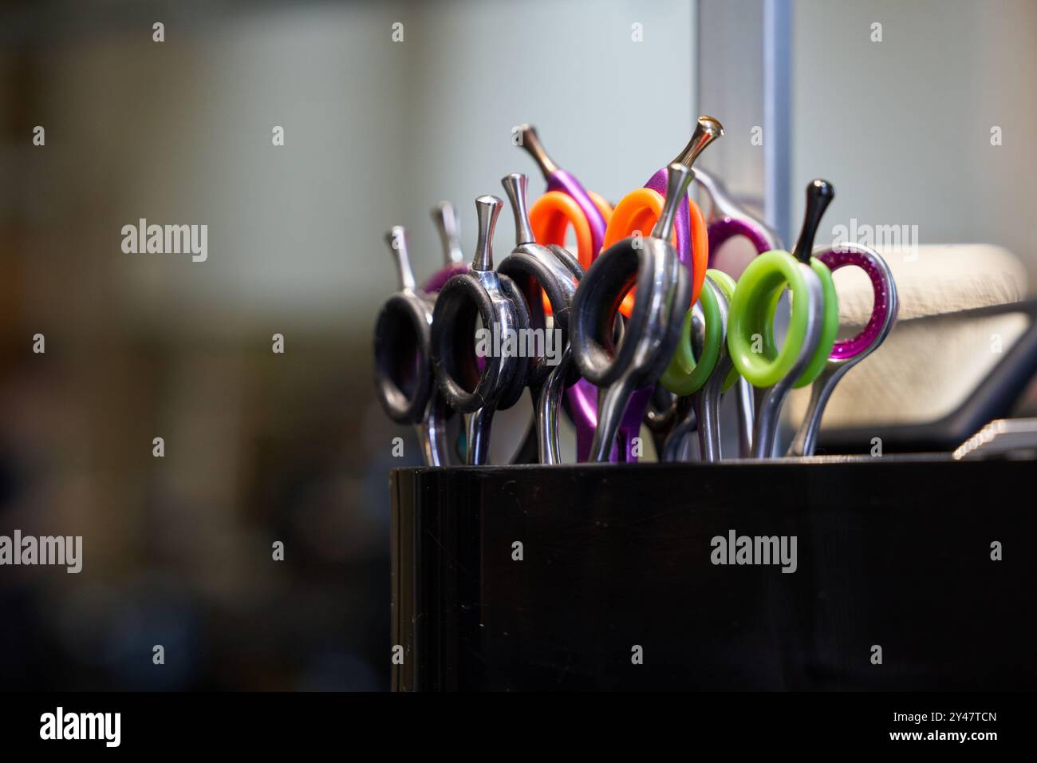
Tell me the distance from the viewpoint to the black handled scissors at 559,296. I need it in cm. Answer: approx. 34.7 cm
What is the distance between the camera and the hairdressing scissors at 683,241? I need it in cm. Answer: approx. 33.8 cm
Tell me the distance between the camera and the green handled scissors at 802,323. I need it in cm. Answer: approx. 34.3 cm
Find out if the scissors at 590,240 is farther than 20 cm from the camera Answer: yes
